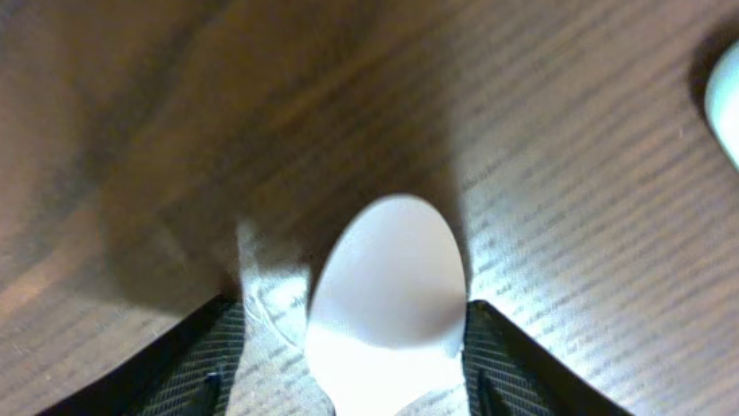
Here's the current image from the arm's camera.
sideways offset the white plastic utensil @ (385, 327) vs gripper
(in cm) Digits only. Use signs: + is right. +0.8
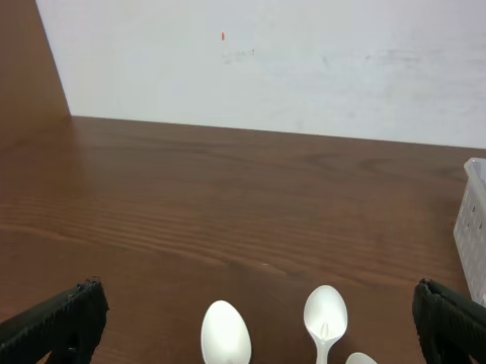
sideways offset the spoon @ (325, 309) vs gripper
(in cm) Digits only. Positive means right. +6.0
